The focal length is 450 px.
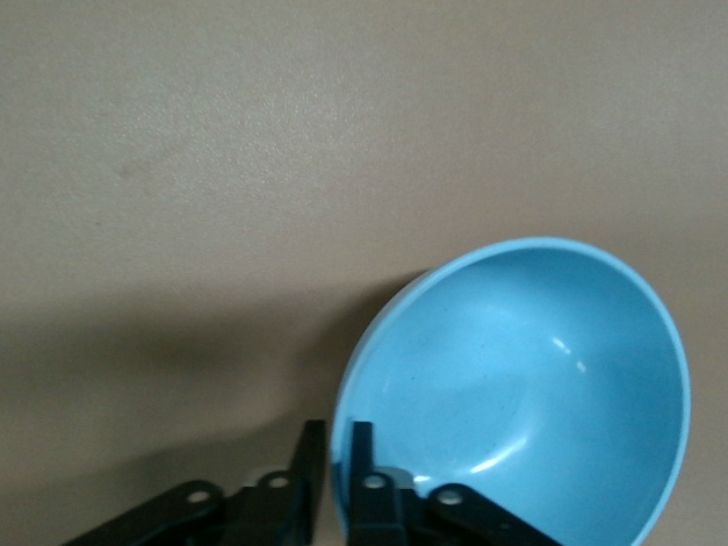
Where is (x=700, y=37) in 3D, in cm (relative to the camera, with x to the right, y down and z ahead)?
(16.7, -11.6, 22.2)

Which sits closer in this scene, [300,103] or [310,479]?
[310,479]

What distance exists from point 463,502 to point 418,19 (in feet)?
0.566

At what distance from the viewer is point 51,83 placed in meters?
0.146

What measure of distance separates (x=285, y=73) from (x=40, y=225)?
0.324 feet

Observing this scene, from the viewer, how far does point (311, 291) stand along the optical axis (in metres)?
0.177

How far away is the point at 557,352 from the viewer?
197 mm

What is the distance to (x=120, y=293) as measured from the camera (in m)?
0.157

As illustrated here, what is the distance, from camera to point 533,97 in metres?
0.198

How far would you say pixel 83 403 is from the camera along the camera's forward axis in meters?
0.157

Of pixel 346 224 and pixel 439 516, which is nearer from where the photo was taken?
pixel 439 516

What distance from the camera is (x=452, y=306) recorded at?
18.3 centimetres

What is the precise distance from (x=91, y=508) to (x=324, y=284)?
117 mm

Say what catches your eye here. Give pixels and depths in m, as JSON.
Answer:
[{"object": "blue bowl", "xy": [527, 389], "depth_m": 0.200}]

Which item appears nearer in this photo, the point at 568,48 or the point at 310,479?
the point at 310,479

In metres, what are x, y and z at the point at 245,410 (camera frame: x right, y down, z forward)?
(-0.046, 0.053, 0.173)

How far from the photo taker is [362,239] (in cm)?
18.1

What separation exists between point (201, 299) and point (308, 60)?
3.82 inches
